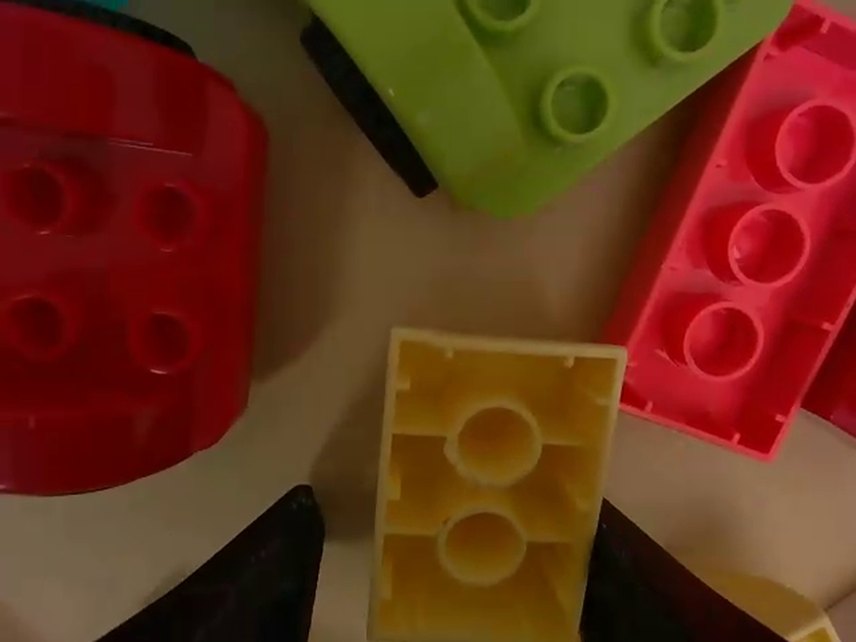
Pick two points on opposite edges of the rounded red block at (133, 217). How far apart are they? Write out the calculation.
Actual size ≈ 5.6 cm
Endpoints: (133, 35), (133, 480)
Size in the image = 480 − 35 = 445 px
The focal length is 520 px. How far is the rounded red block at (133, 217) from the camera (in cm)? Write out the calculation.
Depth = focal length × actual size ÷ size in the image = 520 × 5.6 ÷ 445 = 6.5 cm
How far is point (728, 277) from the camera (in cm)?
8.4
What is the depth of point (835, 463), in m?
0.103
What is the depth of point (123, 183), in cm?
6.4
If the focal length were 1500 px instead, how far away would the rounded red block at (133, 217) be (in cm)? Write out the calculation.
Depth = focal length × actual size ÷ size in the image = 1500 × 5.6 ÷ 445 = 18.9 cm
